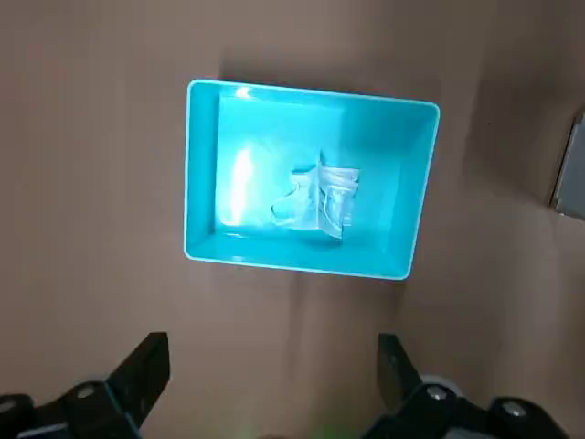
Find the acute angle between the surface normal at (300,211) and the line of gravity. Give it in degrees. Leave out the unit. 5
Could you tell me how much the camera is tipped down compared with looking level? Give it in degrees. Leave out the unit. 77
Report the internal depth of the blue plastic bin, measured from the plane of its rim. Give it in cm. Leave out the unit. 9.7
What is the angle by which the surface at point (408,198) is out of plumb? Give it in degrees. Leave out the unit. 4
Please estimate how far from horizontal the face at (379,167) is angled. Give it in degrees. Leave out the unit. 0
